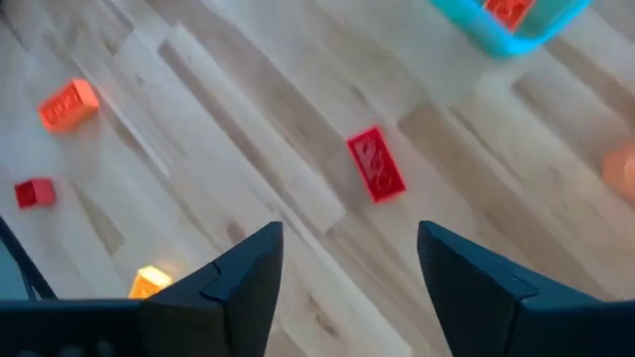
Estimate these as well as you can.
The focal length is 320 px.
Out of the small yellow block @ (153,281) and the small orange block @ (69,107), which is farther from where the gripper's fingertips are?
the small orange block
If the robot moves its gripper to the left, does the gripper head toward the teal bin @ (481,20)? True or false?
false
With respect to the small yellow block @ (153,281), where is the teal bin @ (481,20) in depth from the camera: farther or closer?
closer
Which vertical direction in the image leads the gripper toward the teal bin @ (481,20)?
up
